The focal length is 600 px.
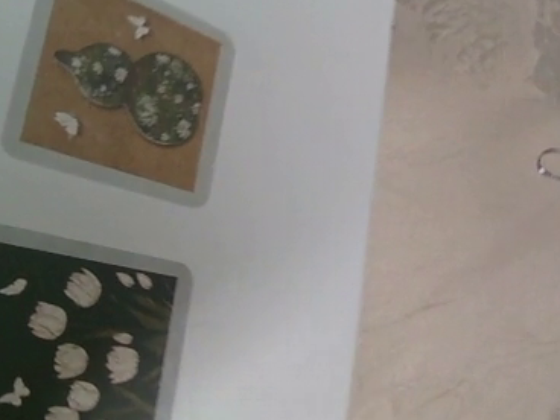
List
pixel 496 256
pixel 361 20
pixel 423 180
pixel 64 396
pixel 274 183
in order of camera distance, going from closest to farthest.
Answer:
1. pixel 64 396
2. pixel 274 183
3. pixel 361 20
4. pixel 423 180
5. pixel 496 256

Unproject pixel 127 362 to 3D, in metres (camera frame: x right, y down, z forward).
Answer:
(-0.028, 0.028, 0.112)

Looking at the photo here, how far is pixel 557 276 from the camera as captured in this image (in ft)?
1.167

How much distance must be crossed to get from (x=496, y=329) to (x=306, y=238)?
215 mm

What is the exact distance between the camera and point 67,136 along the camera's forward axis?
11.0cm

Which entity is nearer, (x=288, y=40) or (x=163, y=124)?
(x=163, y=124)

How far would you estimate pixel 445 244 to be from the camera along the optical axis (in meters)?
0.295

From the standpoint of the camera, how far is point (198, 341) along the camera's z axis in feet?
0.396

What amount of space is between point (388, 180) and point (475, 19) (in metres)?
0.126

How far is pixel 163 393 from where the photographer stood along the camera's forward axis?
11.5cm

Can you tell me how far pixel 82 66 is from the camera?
0.113 m

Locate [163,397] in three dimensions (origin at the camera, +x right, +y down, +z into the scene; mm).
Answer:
(-22, 36, 115)

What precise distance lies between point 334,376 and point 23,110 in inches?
3.37

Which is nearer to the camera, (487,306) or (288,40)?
(288,40)

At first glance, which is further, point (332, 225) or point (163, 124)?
point (332, 225)

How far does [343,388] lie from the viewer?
5.52 inches

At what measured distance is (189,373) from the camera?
0.389 feet

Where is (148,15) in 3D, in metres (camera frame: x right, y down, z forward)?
(-0.025, -0.038, 0.122)

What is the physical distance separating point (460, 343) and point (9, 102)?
0.249 meters

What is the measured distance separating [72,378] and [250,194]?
51 mm

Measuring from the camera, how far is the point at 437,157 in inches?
11.79

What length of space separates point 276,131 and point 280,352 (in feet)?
0.163

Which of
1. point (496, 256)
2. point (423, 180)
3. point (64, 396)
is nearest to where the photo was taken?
point (64, 396)
